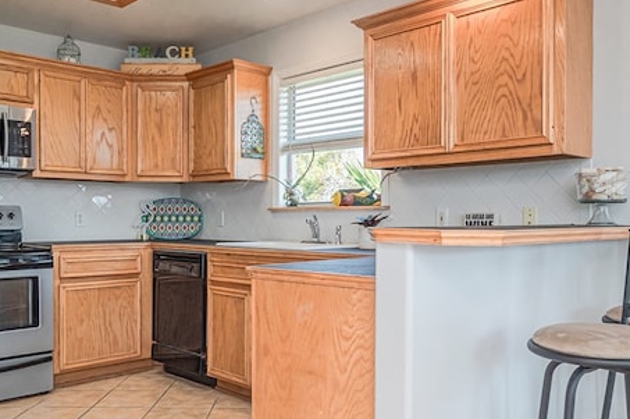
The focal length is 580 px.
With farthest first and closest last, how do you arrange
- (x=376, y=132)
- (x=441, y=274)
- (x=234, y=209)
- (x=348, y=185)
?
(x=234, y=209) > (x=348, y=185) > (x=376, y=132) > (x=441, y=274)

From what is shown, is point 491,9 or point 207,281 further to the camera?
point 207,281

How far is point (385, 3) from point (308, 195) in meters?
1.35

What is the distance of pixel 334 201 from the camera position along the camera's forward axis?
3765mm

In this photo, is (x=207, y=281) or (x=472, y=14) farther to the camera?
(x=207, y=281)

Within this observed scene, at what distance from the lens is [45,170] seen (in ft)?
13.1

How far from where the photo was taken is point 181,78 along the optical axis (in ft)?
14.7

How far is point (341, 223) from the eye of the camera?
12.4 ft

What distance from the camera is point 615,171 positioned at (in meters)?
2.48

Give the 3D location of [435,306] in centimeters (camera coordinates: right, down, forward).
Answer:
(34, 28, 165)

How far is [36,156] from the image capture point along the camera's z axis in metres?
3.94

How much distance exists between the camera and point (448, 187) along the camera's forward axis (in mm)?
3232

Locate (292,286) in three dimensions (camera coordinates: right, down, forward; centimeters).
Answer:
(-7, 25, 192)

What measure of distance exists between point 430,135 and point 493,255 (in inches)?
47.2

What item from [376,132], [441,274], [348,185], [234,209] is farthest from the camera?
[234,209]

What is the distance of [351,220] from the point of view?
3723mm

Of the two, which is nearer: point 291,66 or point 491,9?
point 491,9

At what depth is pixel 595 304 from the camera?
244cm

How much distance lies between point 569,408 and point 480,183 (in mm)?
1706

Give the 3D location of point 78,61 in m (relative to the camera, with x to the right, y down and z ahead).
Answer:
(-1.78, -1.11, 4.42)

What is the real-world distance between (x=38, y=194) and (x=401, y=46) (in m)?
2.85

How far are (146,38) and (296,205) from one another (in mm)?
1794

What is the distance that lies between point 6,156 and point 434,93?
2730mm
